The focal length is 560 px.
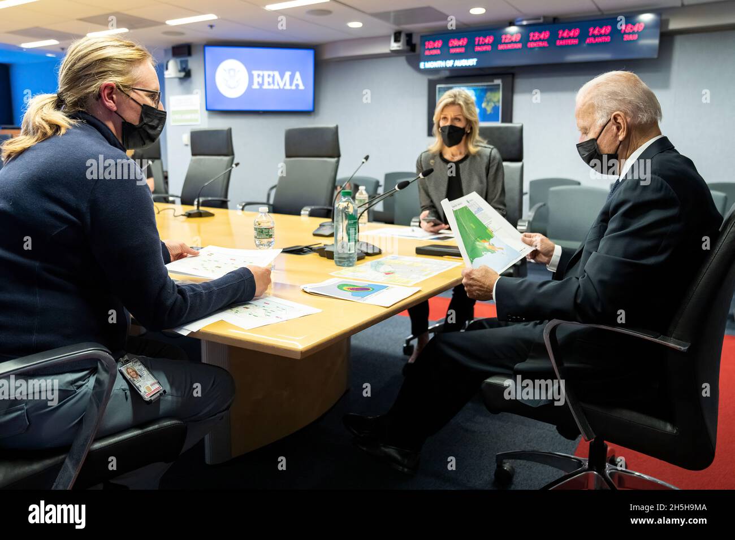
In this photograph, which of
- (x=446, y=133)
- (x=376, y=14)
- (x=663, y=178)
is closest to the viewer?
(x=663, y=178)

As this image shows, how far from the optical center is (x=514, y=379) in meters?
1.41

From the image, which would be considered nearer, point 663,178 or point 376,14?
point 663,178

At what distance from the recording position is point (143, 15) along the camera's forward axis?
5527 mm

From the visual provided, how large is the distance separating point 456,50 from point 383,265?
14.4 feet

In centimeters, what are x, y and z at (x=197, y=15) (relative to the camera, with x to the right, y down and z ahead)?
(-168, -251, 550)

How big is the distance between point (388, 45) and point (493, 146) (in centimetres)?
352

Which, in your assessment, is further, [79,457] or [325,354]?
[325,354]

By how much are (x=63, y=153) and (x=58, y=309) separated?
0.31 m

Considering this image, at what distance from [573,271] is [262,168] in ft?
19.8

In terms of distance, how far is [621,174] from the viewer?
1.49m

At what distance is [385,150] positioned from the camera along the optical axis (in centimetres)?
651

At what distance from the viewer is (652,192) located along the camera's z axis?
4.04 ft

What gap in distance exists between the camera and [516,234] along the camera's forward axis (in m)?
1.81

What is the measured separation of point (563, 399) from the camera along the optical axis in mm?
1339

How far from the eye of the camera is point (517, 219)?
3.29 metres

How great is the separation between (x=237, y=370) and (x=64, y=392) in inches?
32.0

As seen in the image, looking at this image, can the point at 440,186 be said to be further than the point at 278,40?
No

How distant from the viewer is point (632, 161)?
1408mm

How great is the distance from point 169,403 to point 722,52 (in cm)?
535

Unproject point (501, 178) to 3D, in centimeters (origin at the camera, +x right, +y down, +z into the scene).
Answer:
(71, -49, 296)

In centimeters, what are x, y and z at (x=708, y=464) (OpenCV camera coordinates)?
(76, 43, 124)

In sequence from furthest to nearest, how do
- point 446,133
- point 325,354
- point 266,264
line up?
point 446,133, point 325,354, point 266,264
